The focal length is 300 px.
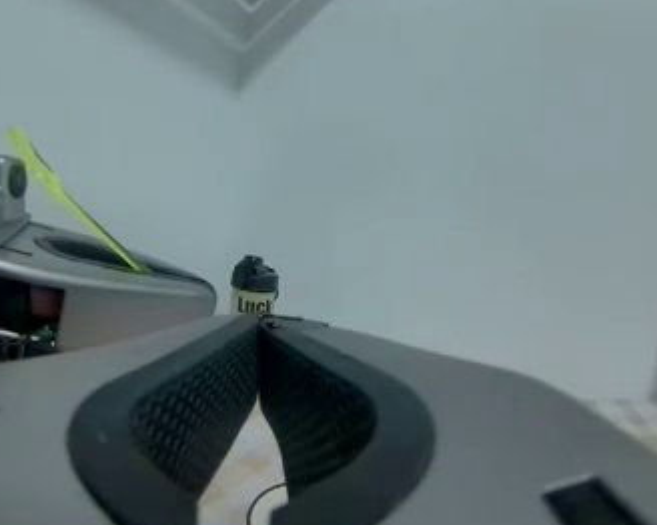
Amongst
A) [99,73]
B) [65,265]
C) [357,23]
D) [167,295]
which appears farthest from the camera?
[357,23]

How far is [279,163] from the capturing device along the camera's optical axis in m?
0.770

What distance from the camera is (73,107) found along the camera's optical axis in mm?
429

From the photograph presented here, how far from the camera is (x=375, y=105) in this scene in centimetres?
65.8

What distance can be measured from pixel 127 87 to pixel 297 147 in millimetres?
465

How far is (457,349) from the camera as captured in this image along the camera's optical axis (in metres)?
0.609

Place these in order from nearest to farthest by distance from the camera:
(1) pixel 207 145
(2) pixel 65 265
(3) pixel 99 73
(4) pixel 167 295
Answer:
1. (2) pixel 65 265
2. (4) pixel 167 295
3. (3) pixel 99 73
4. (1) pixel 207 145

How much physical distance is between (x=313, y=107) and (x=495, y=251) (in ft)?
1.786

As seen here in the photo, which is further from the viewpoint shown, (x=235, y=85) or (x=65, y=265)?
(x=235, y=85)

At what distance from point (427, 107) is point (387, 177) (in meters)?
0.181

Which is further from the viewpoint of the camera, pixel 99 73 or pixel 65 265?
pixel 99 73

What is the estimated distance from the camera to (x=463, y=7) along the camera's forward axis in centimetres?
54.9

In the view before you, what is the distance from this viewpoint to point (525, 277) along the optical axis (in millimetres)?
558

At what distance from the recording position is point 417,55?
60.7 cm

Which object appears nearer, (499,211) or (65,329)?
(65,329)

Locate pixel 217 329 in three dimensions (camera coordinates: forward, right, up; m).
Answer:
(0.100, -0.036, -0.024)

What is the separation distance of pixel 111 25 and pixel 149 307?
759 mm

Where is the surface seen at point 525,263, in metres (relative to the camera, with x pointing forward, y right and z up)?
(0.558, 0.370, -0.019)

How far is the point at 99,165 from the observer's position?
1.704 ft

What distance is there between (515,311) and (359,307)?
308 millimetres

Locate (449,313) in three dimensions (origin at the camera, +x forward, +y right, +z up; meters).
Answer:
(0.616, 0.236, -0.105)

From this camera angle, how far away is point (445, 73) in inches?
23.14

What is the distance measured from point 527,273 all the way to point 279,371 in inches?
23.43
